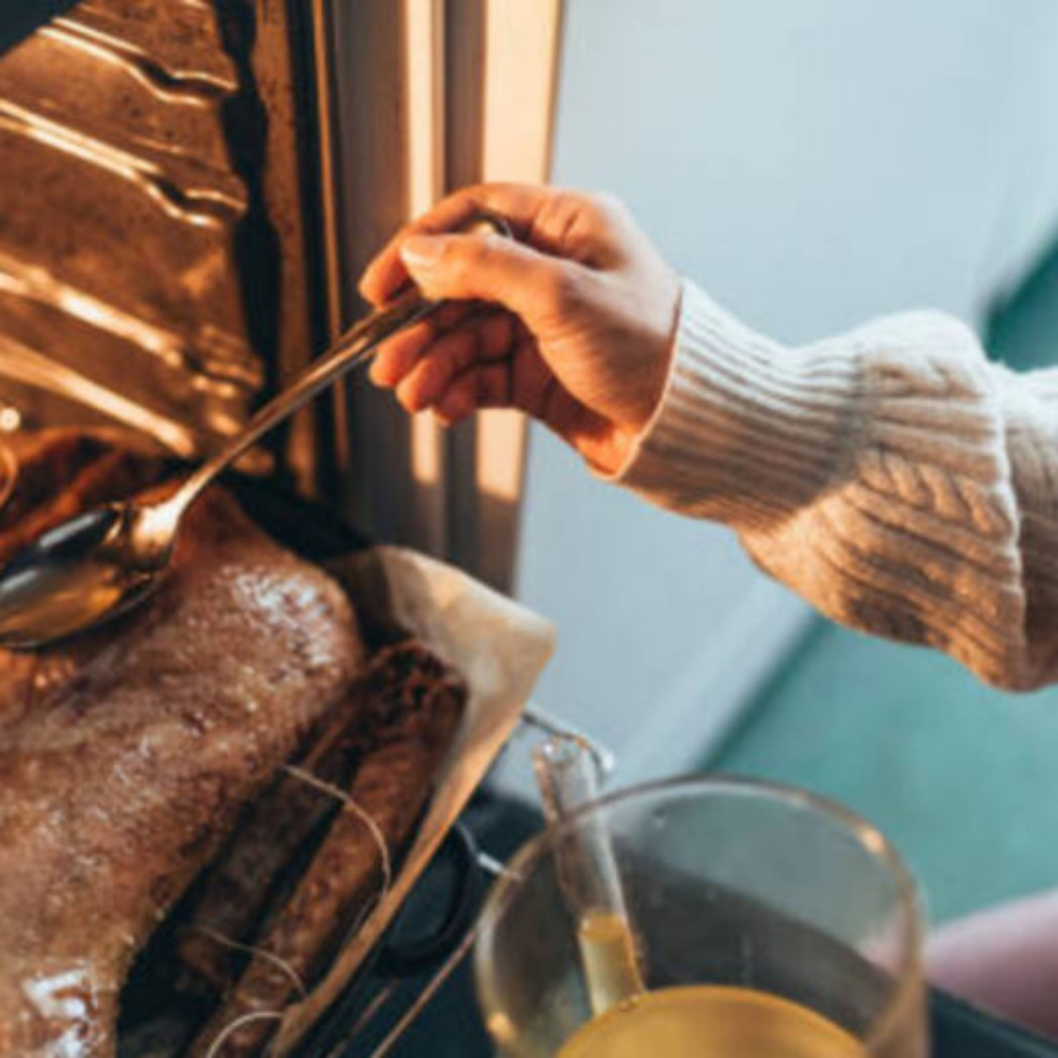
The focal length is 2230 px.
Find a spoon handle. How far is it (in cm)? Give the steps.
Position in the image: (326, 373)
Edge pixels: (167, 503), (501, 218)
Span in pixels = √((501 − 167)² + (503 − 218)²) = 439 px
True span ≈ 12.6 cm
Depth = focal length × true span / span in pixels = 2230 × 12.6 / 439 = 64.0 cm
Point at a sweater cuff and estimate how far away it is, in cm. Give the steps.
Position in the image: (741, 422)
Edge pixels: (643, 495), (845, 348)
Span in pixels = √((845 − 643)² + (495 − 348)²) = 250 px
True span ≈ 7.4 cm
Depth = focal length × true span / span in pixels = 2230 × 7.4 / 250 = 66.0 cm
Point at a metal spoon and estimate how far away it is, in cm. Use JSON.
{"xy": [145, 534], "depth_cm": 68.2}
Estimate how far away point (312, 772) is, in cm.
67.6
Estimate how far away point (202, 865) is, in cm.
65.5
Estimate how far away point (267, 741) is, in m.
0.667
